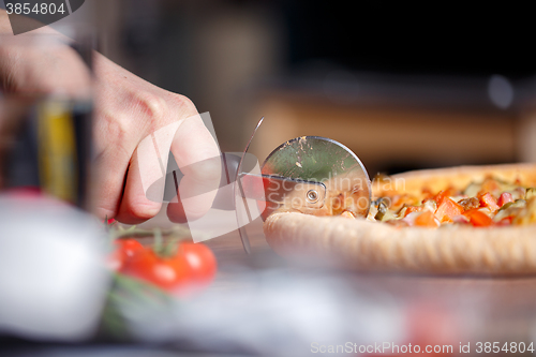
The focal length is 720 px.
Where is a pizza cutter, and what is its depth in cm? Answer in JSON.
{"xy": [302, 181], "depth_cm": 44.6}
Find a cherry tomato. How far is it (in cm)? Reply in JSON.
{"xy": [159, 269], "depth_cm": 36.7}
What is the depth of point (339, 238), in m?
0.387
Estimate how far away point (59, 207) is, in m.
0.329
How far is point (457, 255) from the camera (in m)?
0.358
